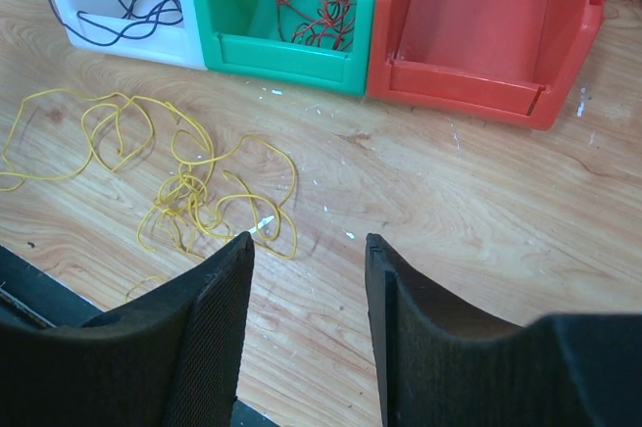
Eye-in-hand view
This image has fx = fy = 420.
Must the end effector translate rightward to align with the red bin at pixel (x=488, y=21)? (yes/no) yes
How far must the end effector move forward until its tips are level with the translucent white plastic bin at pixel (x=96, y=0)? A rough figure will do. Close to 24 centimeters.
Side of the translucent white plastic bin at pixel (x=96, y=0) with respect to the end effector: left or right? Going by the photo, left.
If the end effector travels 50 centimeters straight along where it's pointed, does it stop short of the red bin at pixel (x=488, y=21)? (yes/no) no
